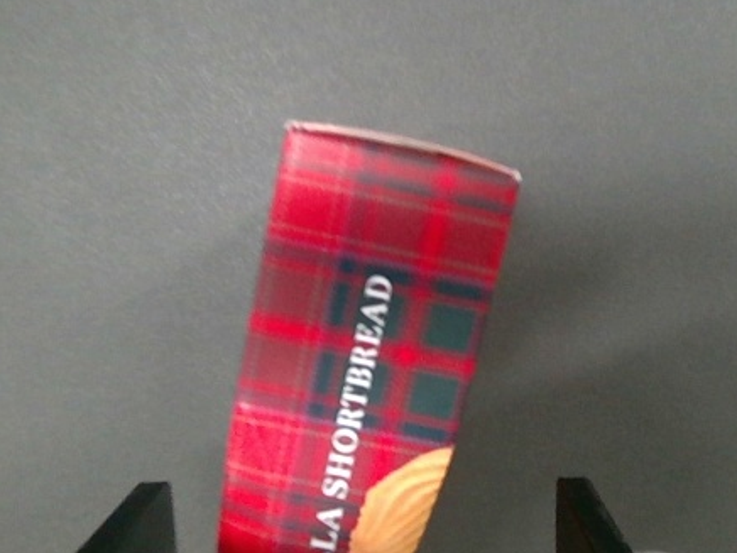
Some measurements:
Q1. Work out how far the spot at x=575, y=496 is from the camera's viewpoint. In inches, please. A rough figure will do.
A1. 5 inches

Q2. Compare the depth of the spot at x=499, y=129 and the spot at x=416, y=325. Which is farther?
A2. The spot at x=499, y=129

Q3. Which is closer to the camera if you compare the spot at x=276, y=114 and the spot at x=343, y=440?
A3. The spot at x=343, y=440

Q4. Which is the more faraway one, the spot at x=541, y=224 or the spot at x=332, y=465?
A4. The spot at x=541, y=224

